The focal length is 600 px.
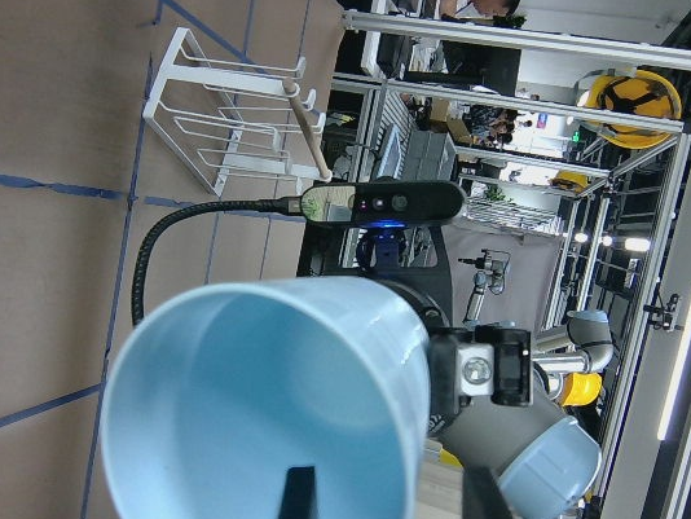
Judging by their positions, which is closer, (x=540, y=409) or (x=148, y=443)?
(x=148, y=443)

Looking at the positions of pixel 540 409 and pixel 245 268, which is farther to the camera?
pixel 245 268

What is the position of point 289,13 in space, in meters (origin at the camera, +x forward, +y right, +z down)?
(1.076, -0.100, -0.436)

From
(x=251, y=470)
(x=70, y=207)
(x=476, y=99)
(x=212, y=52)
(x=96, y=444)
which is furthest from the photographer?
(x=476, y=99)

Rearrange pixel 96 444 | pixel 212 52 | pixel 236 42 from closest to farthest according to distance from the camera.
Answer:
pixel 96 444 < pixel 212 52 < pixel 236 42

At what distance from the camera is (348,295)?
0.16 m

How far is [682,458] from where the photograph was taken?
49.42 inches

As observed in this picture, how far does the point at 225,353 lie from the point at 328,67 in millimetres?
1228

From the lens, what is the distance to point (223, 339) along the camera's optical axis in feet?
0.60

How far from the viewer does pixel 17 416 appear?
61.5 centimetres

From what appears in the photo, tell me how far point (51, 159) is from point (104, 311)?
0.21 m

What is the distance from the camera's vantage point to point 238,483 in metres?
0.18

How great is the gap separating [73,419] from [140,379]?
64.2 centimetres

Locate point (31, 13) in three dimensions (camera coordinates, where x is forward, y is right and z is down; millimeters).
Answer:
(535, -276, -217)

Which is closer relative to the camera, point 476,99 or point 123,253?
point 123,253

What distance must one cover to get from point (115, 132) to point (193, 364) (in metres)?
0.58

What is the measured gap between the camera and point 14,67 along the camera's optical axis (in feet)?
1.74

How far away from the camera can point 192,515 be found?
162 millimetres

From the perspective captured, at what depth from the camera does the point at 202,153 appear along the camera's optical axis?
34.45 inches

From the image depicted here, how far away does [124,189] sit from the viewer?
28.18 inches

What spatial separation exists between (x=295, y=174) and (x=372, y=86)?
106.2 centimetres

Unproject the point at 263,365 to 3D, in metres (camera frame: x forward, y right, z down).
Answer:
(0.204, -0.028, 0.036)

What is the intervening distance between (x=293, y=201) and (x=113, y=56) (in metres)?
0.42
